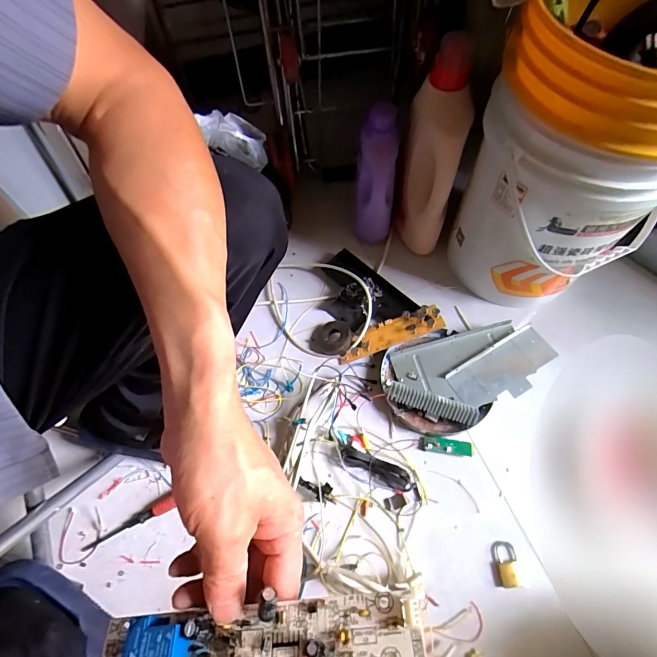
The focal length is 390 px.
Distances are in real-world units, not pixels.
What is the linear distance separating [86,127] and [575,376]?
93.2 centimetres

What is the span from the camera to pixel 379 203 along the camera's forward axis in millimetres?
816

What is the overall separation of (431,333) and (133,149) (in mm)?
615

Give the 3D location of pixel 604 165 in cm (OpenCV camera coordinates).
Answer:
(33.5, -19.7, 47.3)

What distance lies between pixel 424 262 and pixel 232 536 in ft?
2.507

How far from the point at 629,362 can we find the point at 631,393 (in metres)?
0.065

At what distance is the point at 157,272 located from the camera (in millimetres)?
248

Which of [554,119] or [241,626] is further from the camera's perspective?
[554,119]

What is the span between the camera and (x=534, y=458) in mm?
695

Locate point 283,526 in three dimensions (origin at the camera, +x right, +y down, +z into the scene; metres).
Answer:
(-0.027, 0.117, 0.230)

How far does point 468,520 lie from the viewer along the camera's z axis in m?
0.624

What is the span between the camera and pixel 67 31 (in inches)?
8.31

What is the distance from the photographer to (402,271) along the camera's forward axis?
88.4 cm

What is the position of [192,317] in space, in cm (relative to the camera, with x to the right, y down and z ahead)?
(-8.4, -0.7, 24.2)

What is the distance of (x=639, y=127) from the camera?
1.377ft

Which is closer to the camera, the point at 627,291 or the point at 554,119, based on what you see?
the point at 554,119

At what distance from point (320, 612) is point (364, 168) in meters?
0.726

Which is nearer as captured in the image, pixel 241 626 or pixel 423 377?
pixel 241 626

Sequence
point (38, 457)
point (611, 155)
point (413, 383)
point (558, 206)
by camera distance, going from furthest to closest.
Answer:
point (413, 383) > point (558, 206) > point (611, 155) > point (38, 457)

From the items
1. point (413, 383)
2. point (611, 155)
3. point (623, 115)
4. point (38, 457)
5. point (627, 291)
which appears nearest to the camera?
point (38, 457)

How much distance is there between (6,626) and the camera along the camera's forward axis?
44.4 centimetres

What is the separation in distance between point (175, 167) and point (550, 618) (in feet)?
2.389

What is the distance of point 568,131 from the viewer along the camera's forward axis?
0.479 metres
